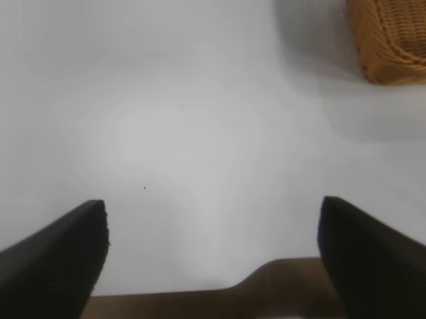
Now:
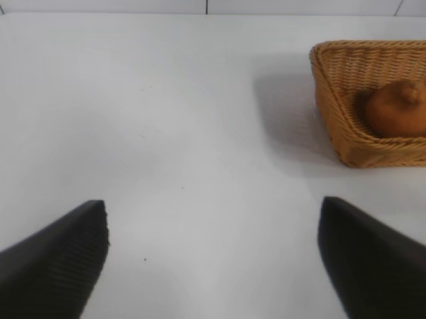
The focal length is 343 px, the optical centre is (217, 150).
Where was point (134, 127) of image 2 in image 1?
[124, 28]
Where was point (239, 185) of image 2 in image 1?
[246, 103]
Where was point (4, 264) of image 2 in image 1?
on the gripper
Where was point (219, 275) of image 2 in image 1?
[222, 204]
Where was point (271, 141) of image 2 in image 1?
[286, 50]
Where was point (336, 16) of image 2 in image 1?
out of view
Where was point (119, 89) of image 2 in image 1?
out of view
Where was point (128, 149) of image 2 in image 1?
[119, 58]
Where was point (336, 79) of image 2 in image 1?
out of view
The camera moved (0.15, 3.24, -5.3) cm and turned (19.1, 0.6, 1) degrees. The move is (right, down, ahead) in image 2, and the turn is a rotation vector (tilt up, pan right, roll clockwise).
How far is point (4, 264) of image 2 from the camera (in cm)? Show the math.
Match in image 1: it moves with the camera, so can't triangulate
Depth ≈ 7.7 cm
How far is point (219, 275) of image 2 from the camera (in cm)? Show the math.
Match in image 1: (222, 204)
Lens distortion: small
With the camera's turn undone = (222, 204) rotated by (-19.1, -0.6, -1) degrees = (221, 333)
Shift in y = 333 − 275 = 58 px
Pixels from centre = 333 − 150 = 183 px
Depth = (focal length × move down − pixels from centre × move ahead) / shift = (343 × 3.24 − 183 × (-5.3)) / 58 = (1111.32 − (-969.9)) / 58 = 2081.22 / 58 = 35.9 cm
